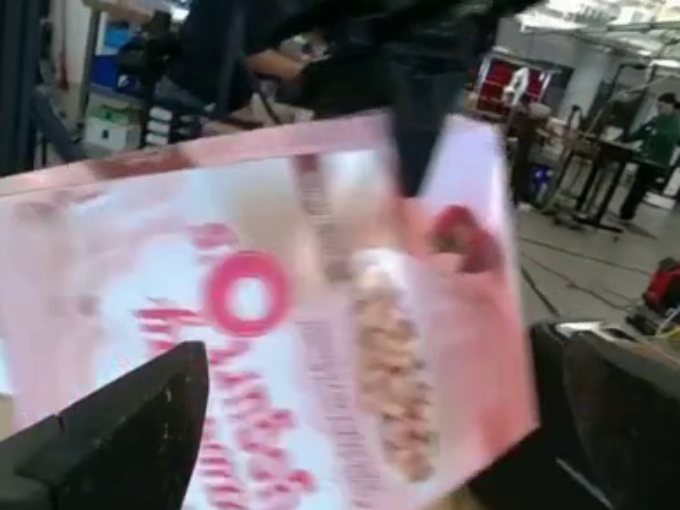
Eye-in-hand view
Prompt: Identify whichever of the point at (x=424, y=285) and the point at (x=147, y=36) lies farther from the camera.
Response: the point at (x=147, y=36)

Prompt: From where this photo was taken, how far away is the point at (x=536, y=179)?
Response: roughly 5.68m

Prompt: How far is the point at (x=69, y=140) away from the point at (x=536, y=179)?
Response: roughly 5.61m

Prompt: For this photo, is the point at (x=672, y=145) or the point at (x=69, y=140) closer to the camera?
Response: the point at (x=69, y=140)

